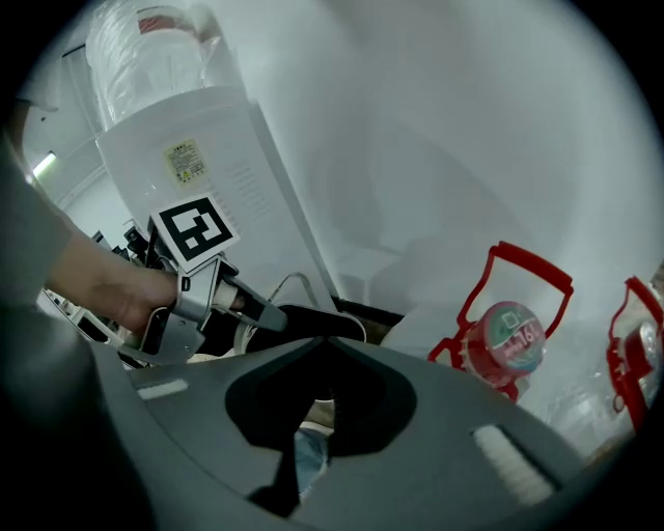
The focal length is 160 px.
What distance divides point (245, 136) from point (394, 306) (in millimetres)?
585

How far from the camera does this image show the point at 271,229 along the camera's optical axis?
32.7cm

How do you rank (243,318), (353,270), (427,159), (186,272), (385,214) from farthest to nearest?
(353,270) → (385,214) → (427,159) → (243,318) → (186,272)

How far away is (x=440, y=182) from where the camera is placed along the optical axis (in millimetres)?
191

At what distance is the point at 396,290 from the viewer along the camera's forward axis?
41.8cm

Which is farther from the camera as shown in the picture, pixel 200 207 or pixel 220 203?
pixel 220 203

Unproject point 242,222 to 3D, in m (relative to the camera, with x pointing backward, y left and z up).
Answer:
(-0.273, 0.174, 0.079)

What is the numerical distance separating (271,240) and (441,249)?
35.2cm

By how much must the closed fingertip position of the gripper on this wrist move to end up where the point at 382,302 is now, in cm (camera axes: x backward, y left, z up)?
(-38.7, -17.0, -7.5)

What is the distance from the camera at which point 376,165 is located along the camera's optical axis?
22.5cm

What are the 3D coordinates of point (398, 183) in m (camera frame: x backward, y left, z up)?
(-0.227, -0.108, 0.131)

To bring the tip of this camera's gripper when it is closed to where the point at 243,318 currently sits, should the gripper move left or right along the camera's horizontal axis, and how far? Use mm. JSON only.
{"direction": "left", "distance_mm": 88}

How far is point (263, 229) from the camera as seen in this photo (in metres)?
0.312

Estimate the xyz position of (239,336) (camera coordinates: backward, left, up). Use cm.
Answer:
(-16.3, 11.3, -8.8)

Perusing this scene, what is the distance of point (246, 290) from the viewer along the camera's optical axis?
15.1cm

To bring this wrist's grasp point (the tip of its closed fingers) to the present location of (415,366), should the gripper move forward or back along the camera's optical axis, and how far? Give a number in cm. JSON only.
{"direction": "back", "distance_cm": 4.1}

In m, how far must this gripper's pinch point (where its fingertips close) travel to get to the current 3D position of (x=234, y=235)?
0.125

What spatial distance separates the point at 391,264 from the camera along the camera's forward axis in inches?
14.28

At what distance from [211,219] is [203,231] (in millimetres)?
17

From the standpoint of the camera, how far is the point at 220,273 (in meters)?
0.132

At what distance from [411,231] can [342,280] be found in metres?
0.290

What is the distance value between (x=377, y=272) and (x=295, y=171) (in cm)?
31.5

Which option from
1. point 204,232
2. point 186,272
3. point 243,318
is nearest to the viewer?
point 186,272

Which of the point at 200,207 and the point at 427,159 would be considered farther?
the point at 427,159

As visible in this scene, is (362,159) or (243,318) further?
(362,159)

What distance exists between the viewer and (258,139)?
0.816 ft

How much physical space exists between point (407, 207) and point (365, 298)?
0.352 m
